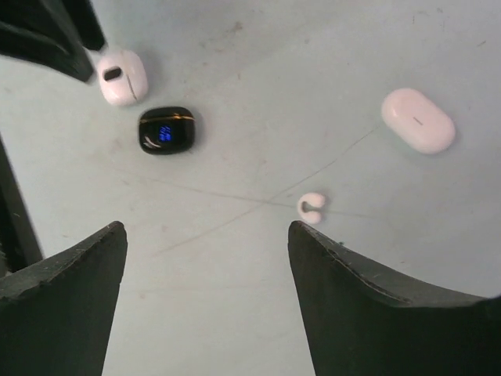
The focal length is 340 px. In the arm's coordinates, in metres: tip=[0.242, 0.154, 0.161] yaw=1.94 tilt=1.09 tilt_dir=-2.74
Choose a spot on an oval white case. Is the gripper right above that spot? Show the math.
Oval white case: at (418, 119)
Where the gripper would land: (217, 244)
Offset right in the picture ~ 0.176 m
Offset up in the picture ~ 0.105 m
Picture right, in the arm's axes = (cos(yaw), sin(yaw)) = (cos(1.94), sin(1.94)) = (-0.361, 0.933)
Picture up, in the arm's axes = (-sin(yaw), cos(yaw)) = (-0.933, -0.361)
Move = offset right * picture right + offset up * picture up = 0.176 * (-0.361, 0.933) + 0.105 * (-0.933, -0.361) = (-0.162, 0.126) m
New position = tip + move = (0.242, 0.154) + (-0.162, 0.126) = (0.080, 0.280) m
Distance to move = sqrt((-0.162)**2 + 0.126**2) = 0.205 m
Lined up (within 0.02 m)? 0.205 >= 0.02, so no
